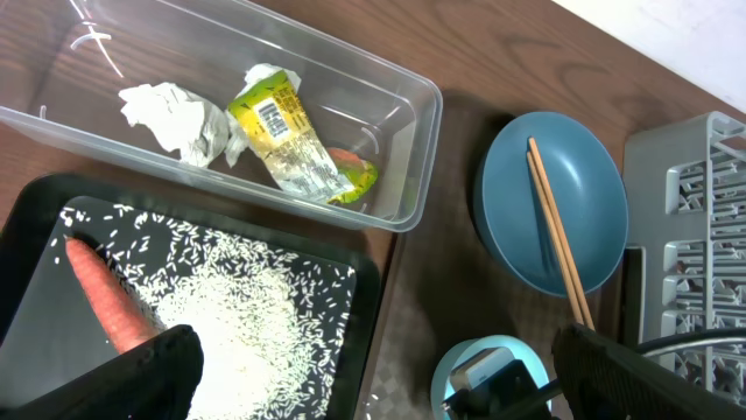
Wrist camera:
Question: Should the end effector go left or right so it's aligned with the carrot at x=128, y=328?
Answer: left

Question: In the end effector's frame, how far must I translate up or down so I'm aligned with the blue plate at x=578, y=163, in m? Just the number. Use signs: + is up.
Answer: -0.079

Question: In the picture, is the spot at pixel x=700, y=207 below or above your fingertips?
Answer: above

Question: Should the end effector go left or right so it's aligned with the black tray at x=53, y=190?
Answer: left

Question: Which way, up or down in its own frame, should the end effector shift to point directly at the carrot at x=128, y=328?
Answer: down

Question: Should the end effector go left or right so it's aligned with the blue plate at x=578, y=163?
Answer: right

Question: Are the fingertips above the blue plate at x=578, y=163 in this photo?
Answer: no

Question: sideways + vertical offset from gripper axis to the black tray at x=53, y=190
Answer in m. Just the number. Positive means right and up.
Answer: -0.252, -0.043

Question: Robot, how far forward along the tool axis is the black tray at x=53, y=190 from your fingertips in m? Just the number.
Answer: 0.198

